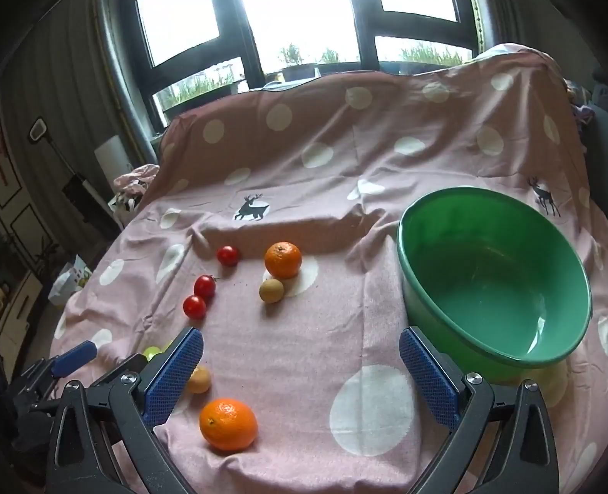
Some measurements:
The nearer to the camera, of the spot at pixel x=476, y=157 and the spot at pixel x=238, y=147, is the spot at pixel x=476, y=157.
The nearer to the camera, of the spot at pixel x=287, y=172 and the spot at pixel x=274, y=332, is the spot at pixel x=274, y=332.
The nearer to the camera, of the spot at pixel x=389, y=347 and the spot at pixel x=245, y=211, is the spot at pixel x=389, y=347.
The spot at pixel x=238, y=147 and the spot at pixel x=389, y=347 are 52.7 centimetres apart.
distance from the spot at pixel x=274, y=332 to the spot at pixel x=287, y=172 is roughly 34.6 centimetres
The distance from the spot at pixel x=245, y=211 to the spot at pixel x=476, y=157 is 50.1 centimetres.
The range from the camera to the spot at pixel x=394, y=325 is 20.7 centimetres.
